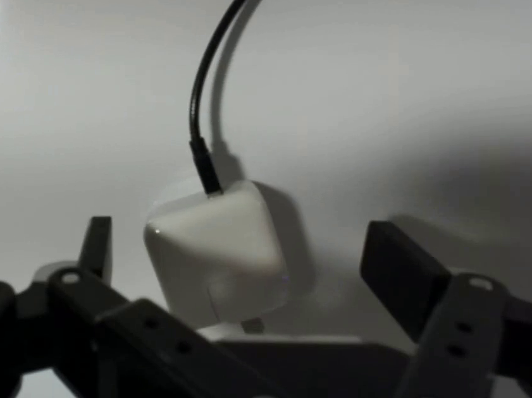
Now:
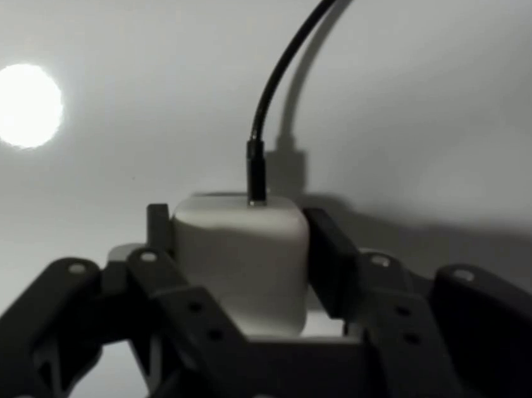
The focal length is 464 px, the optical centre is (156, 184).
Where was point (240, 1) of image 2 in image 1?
out of view
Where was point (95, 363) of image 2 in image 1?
on the gripper
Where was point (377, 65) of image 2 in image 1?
out of view
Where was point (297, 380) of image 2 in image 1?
on the gripper
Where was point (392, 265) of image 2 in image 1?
on the gripper
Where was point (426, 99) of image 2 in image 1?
out of view
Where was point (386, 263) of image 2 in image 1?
on the gripper
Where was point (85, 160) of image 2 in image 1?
out of view
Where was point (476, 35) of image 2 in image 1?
out of view
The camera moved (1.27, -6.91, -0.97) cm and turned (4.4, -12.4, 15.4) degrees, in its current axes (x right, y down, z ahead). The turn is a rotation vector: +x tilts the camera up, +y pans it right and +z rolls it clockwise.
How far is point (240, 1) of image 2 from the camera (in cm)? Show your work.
Match in image 1: out of view, so can't triangulate
Depth ≈ 16.4 cm
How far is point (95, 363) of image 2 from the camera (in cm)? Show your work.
Match in image 1: it moves with the camera, so can't triangulate
Depth ≈ 12.0 cm
